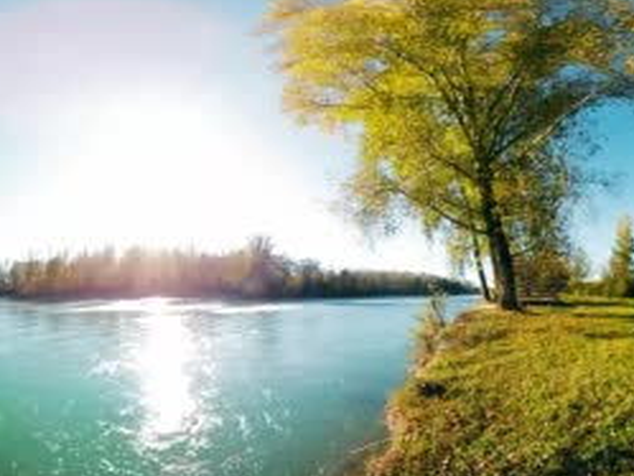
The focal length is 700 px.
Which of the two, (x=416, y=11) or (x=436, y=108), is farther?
(x=436, y=108)

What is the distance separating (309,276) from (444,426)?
6.41 metres

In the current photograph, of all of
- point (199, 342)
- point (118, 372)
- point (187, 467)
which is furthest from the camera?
point (199, 342)

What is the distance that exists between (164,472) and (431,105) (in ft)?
35.5

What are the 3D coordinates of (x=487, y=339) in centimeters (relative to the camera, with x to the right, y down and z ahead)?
(286, 183, 1314)

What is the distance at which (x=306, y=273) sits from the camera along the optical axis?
50.7ft

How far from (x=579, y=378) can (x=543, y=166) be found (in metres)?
4.51

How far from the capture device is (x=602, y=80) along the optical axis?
13498 millimetres

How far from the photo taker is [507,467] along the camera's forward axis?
8.15 metres

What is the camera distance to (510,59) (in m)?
15.0

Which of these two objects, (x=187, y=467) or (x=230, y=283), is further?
(x=230, y=283)

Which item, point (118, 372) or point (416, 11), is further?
point (416, 11)

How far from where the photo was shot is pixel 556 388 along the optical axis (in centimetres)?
1057

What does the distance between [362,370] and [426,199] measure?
15.6ft

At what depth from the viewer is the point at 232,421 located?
369 inches

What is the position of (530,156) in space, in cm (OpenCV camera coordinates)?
(374, -143, 1426)

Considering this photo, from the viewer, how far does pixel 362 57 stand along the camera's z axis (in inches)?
620

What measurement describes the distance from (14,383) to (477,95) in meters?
10.9

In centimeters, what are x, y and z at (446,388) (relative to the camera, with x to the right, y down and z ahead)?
(184, 227, 1097)

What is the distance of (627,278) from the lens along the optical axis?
1305 cm

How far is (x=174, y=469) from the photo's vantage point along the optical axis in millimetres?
7772

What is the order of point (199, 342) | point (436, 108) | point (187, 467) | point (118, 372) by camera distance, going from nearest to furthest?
point (187, 467), point (118, 372), point (199, 342), point (436, 108)

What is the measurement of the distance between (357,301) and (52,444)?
844 centimetres
